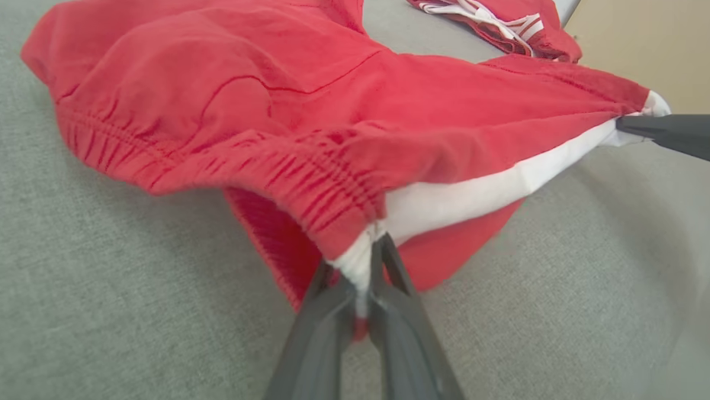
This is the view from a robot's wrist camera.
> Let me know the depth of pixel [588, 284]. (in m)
Looks like 0.210 meters.
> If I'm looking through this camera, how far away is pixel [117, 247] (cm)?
Depth: 13.3 centimeters.
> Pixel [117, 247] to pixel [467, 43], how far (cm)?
They're about 40.9 centimeters apart.
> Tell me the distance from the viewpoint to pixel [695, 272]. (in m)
Estimated at 0.262 meters.
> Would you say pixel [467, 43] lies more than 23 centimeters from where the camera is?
Yes.
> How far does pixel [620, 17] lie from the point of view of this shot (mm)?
It's 1111 millimeters away.
